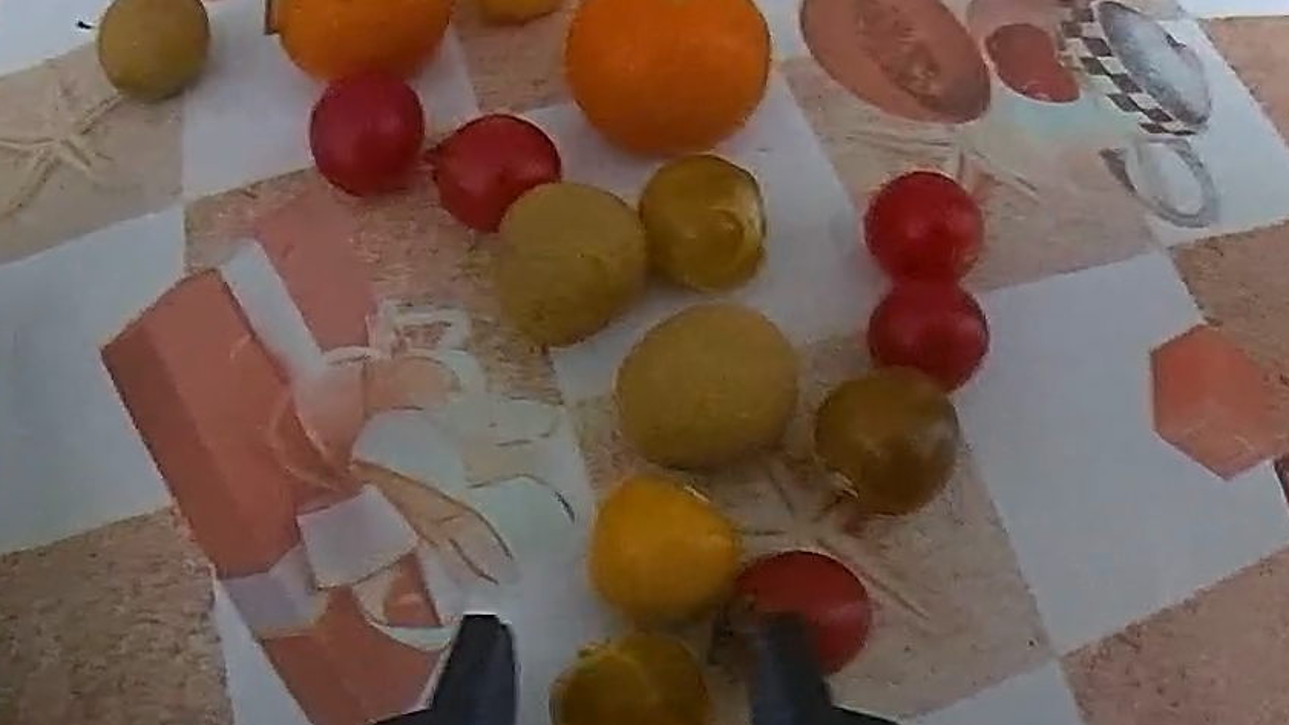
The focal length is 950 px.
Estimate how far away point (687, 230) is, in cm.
15.2
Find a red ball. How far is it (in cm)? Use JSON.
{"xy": [932, 328], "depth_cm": 14.7}
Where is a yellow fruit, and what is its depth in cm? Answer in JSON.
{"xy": [661, 551], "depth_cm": 12.9}
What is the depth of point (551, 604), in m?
0.142
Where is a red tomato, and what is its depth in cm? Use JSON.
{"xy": [924, 218], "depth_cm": 15.5}
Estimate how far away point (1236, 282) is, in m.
0.172
